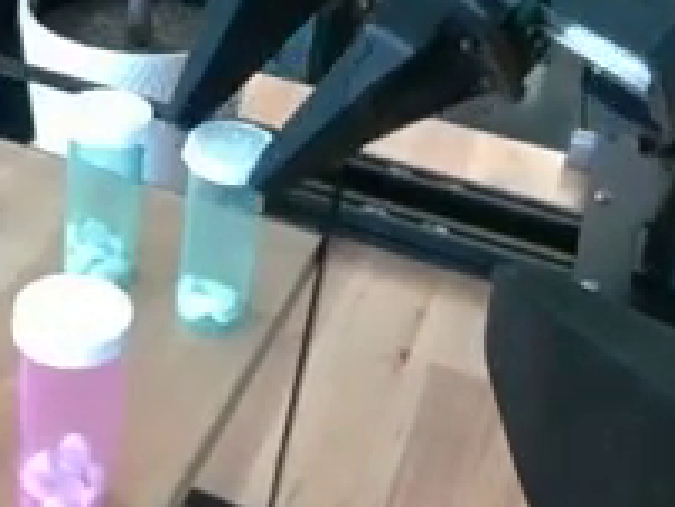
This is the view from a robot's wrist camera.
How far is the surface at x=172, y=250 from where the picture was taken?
14 inches.

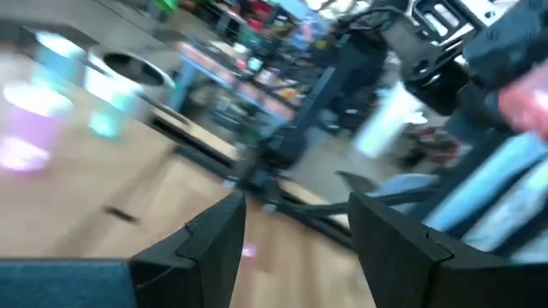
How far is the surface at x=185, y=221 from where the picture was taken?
18 inches.

